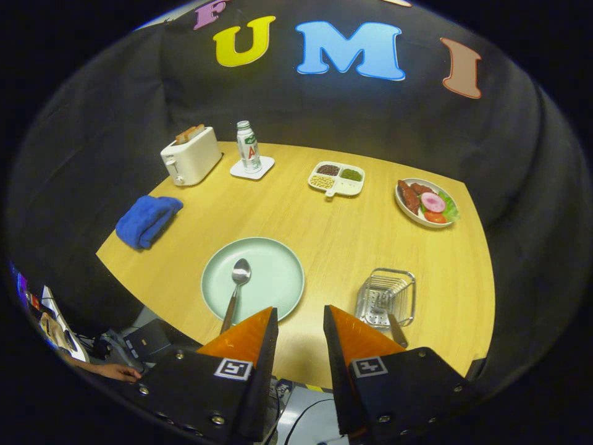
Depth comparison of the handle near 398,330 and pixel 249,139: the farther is pixel 249,139.
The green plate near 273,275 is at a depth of 374 millimeters.
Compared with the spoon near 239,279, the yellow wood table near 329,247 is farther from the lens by 63 millimeters.
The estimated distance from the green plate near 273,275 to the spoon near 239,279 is 66 millimeters.
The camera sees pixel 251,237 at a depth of 452 millimeters.
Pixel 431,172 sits 615 millimeters from the camera.
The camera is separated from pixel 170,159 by 528 millimeters.
